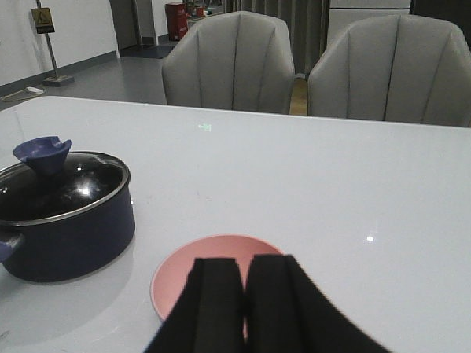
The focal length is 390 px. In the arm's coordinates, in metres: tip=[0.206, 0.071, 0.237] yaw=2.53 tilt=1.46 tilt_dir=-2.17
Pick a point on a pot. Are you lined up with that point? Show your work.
Pot: pixel (60, 219)
Going straight down, the gripper lands at: (245, 285)
Error right in the image ≈ -0.194 m
Error up in the image ≈ 0.246 m
Image right, in the arm's axes = (cos(yaw), sin(yaw)) = (cos(2.53), sin(2.53)) = (-0.819, 0.574)
Image up, in the arm's axes = (-sin(yaw), cos(yaw)) = (-0.574, -0.819)
Move = error right × image right + error up × image up = -0.194 × (-0.819, 0.574) + 0.246 × (-0.574, -0.819) = (0.018, -0.313) m
New position = tip + move = (0.206, 0.071) + (0.018, -0.313) = (0.224, -0.242) m
Length of the move = √(0.018² + (-0.313)²) = 0.314 m
Lined up (within 0.02 m)? 0.314 ≥ 0.02, so no
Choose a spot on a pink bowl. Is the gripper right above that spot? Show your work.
Pink bowl: pixel (170, 277)
Going straight down, the gripper lands at: (245, 285)
Error right in the image ≈ -0.083 m
Error up in the image ≈ 0.205 m
Image right, in the arm's axes = (cos(yaw), sin(yaw)) = (cos(2.53), sin(2.53)) = (-0.819, 0.574)
Image up, in the arm's axes = (-sin(yaw), cos(yaw)) = (-0.574, -0.819)
Move = error right × image right + error up × image up = -0.083 × (-0.819, 0.574) + 0.205 × (-0.574, -0.819) = (-0.050, -0.216) m
New position = tip + move = (0.206, 0.071) + (-0.050, -0.216) = (0.156, -0.145) m
Length of the move = √((-0.050)² + (-0.216)²) = 0.222 m
Lined up (within 0.02 m)? 0.222 ≥ 0.02, so no
